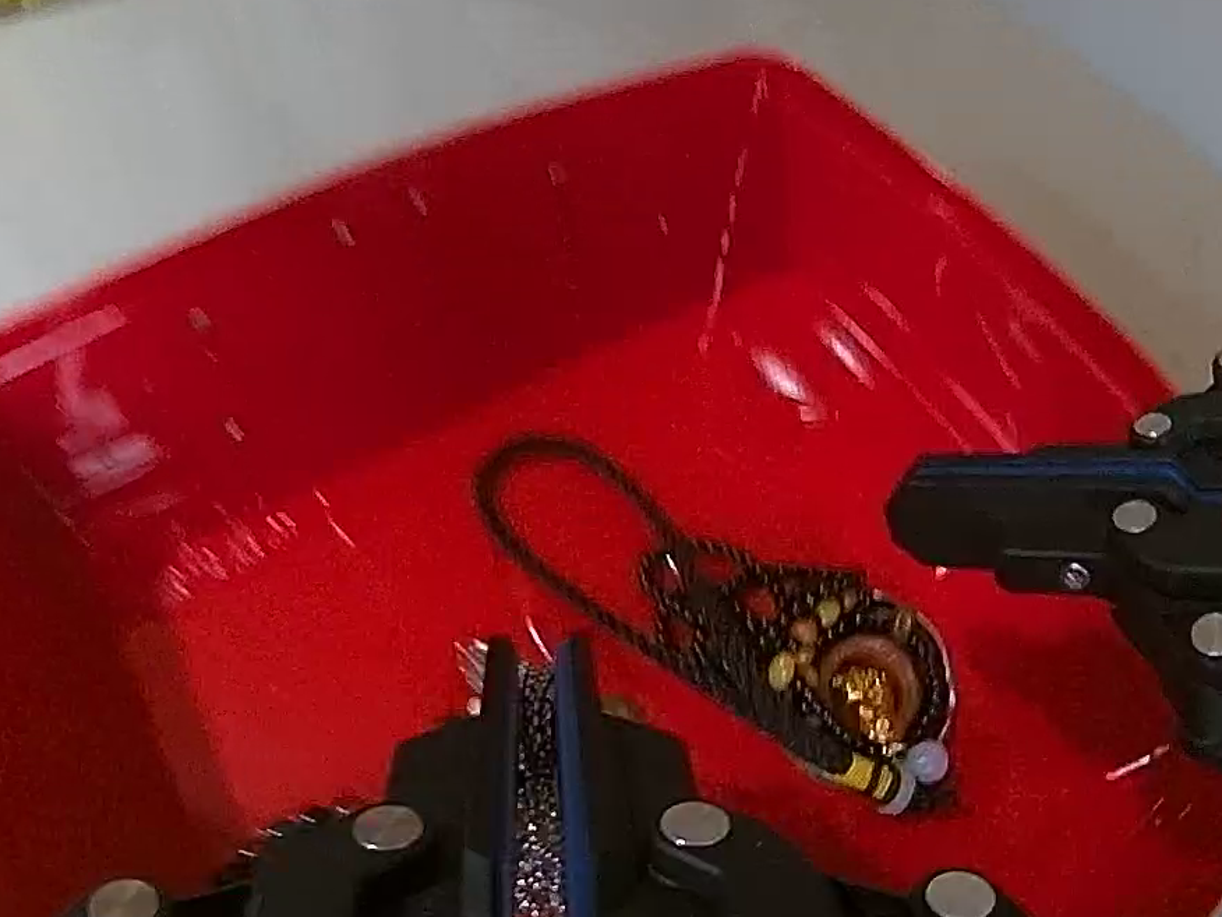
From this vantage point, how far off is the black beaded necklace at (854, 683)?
roughly 17.4 cm
